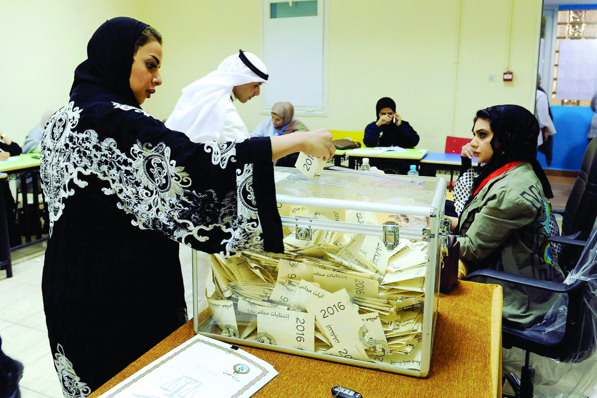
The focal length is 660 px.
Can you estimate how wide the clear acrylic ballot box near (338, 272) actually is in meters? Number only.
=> 0.49
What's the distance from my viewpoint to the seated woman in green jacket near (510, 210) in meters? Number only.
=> 2.17
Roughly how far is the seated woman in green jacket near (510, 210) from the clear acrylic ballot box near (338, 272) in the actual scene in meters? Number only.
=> 0.92
